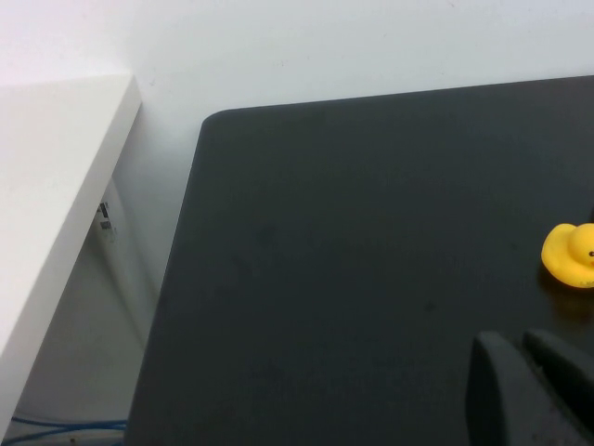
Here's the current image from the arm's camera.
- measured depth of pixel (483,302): 41.1 cm
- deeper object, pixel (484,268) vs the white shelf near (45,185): the white shelf near (45,185)
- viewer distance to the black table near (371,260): 45.2 cm
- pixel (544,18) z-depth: 62.5 cm
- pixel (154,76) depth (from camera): 65.1 cm
